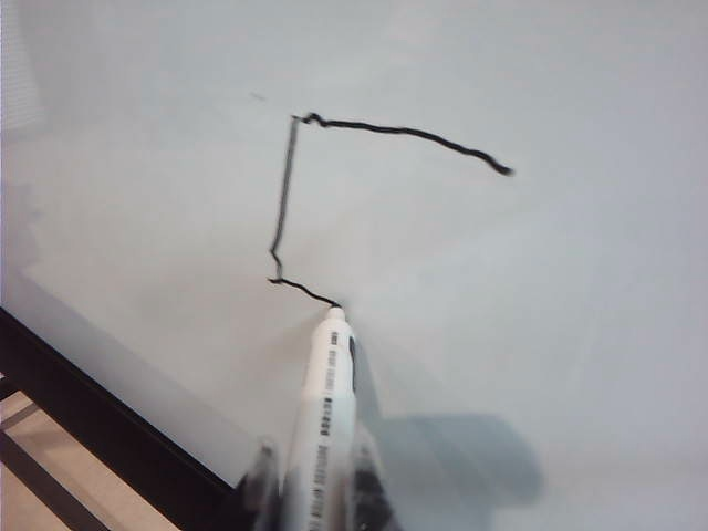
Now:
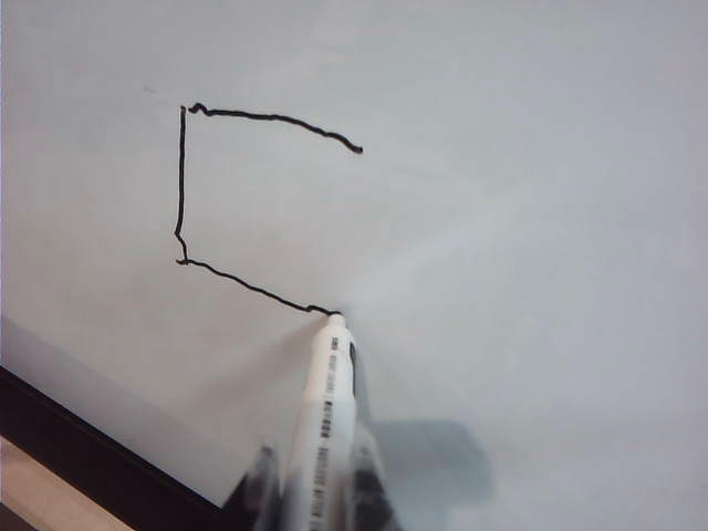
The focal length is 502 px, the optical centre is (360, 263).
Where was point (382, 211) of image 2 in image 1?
[527, 243]
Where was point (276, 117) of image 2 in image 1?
[404, 131]
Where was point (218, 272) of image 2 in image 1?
[314, 295]
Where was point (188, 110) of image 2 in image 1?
[301, 120]
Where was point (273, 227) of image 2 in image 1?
[386, 252]
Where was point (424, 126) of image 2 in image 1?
[600, 146]
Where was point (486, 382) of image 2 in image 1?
[640, 448]
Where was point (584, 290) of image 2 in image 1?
out of view
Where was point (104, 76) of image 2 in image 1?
[207, 81]
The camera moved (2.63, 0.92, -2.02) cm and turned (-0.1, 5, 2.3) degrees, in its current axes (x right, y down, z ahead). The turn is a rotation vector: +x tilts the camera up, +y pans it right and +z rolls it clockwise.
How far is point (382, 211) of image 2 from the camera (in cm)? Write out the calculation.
In image 1: (527, 243)
Lens distortion: small
Corrected for the turn = (527, 243) rotated by (0.1, -5, -2.3) degrees = (479, 237)
Disparity in x = 479 − 382 = 97 px
Pixels from centre = 479 − 360 = 119 px
Depth = (focal length × move right − pixels from centre × move ahead) / disparity = (502 × 2.63 − 119 × (-2.02)) / 97 = (1320.26 − (-240.38)) / 97 = 1560.64 / 97 = 16.1 cm
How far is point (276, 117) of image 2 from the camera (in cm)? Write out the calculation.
In image 1: (404, 131)
Lens distortion: small
Corrected for the turn = (404, 131) rotated by (0.1, -5, -2.3) degrees = (355, 130)
Disparity in x = 355 − 276 = 79 px
Pixels from centre = 355 − 360 = -5 px
Depth = (focal length × move right − pixels from centre × move ahead) / disparity = (502 × 2.63 − (-5) × (-2.02)) / 79 = (1320.26 − 10.1) / 79 = 1310.16 / 79 = 16.6 cm
